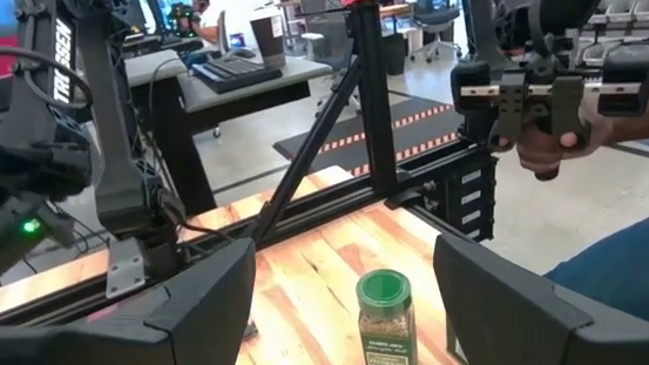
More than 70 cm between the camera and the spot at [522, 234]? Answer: yes
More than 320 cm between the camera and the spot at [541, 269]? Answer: no
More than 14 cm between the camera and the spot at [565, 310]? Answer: no
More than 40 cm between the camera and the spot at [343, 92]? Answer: yes
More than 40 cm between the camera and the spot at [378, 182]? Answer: yes
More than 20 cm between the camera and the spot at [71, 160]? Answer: yes
